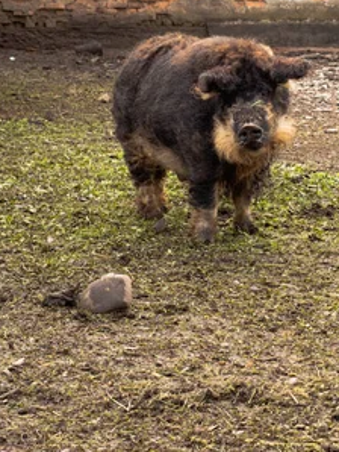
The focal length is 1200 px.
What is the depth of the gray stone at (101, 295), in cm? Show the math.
Edges: (77, 296), (132, 296)
Physical size ~ 28.1 cm
Size in pixels = 132 - 77 = 55 px
Depth = focal length * physical size / size in pixels = 1200 * 28.1 / 55 = 613.1 cm
